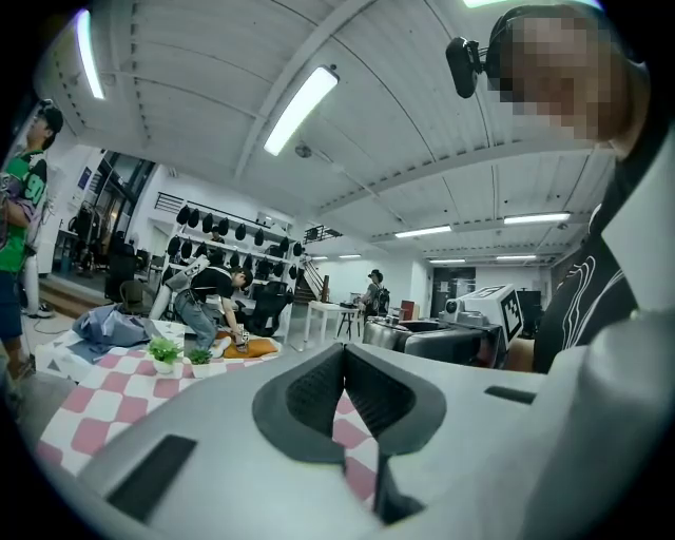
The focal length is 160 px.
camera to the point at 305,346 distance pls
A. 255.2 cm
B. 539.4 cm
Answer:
A. 255.2 cm
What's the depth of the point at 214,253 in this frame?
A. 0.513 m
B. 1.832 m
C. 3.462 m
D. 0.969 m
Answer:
B. 1.832 m
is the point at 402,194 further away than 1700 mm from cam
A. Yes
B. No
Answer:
A. Yes
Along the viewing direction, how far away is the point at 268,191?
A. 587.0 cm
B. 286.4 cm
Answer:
B. 286.4 cm
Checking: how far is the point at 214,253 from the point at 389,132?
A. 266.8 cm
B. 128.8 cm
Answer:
A. 266.8 cm
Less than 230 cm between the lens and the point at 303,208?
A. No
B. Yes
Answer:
A. No
